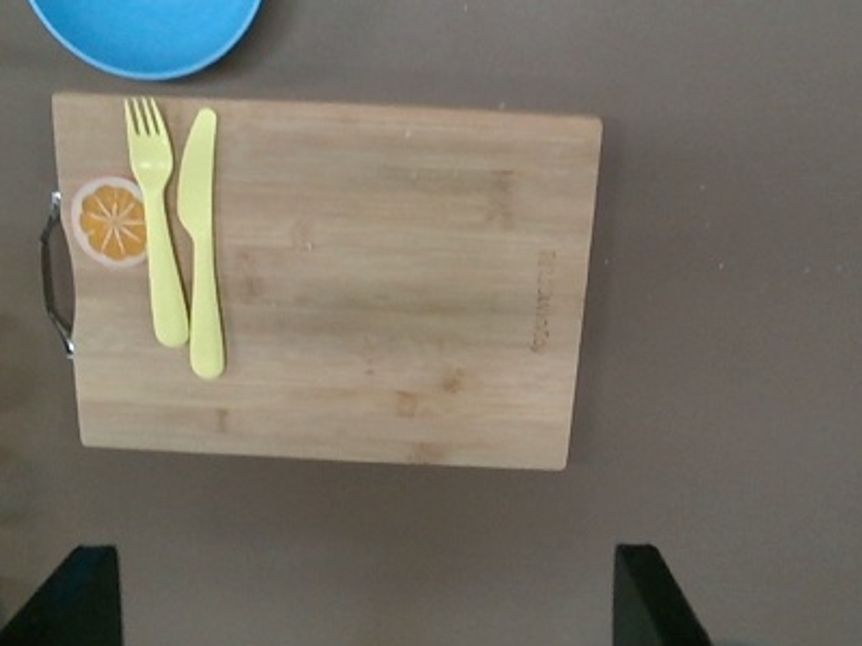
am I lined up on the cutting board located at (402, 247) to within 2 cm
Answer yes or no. No.
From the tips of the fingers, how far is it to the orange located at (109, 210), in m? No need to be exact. 0.40 m.
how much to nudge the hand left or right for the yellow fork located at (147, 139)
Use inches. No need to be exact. Left 6 in.
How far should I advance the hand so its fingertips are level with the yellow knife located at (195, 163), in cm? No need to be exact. 35 cm.
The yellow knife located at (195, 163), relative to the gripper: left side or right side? Left.
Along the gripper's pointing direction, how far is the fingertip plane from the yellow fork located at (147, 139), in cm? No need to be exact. 34 cm.
